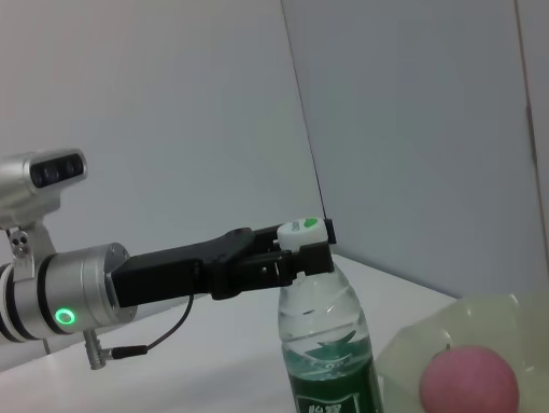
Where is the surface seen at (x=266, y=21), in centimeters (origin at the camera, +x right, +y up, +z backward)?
(-1.1, 24.3, -85.7)

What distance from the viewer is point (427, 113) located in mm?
653

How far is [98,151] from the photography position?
2.593 feet

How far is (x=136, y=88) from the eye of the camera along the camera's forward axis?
2.618 feet

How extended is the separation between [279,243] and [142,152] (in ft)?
1.41

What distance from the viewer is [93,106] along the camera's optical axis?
779 mm

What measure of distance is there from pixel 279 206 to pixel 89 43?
0.33 m

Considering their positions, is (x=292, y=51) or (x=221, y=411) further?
(x=292, y=51)

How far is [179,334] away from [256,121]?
0.30 metres

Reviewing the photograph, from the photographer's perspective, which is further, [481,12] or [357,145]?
[357,145]

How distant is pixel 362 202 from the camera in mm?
829

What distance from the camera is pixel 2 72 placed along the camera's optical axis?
0.73 m

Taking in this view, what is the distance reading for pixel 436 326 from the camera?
1.757 feet

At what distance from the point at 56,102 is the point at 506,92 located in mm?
495

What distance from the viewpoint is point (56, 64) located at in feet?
2.48

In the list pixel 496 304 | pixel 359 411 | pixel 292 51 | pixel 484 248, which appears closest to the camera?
pixel 359 411

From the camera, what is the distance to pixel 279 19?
865mm

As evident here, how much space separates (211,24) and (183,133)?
141 millimetres

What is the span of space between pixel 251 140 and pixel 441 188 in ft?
0.97

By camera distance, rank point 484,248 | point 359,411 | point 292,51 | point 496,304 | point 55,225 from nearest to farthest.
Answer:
point 359,411 < point 496,304 < point 484,248 < point 55,225 < point 292,51

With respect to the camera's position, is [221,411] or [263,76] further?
[263,76]

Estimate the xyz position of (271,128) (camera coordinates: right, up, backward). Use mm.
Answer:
(-4, 106, -885)

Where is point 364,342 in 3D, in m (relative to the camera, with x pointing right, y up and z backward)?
(0.059, -0.090, -0.432)
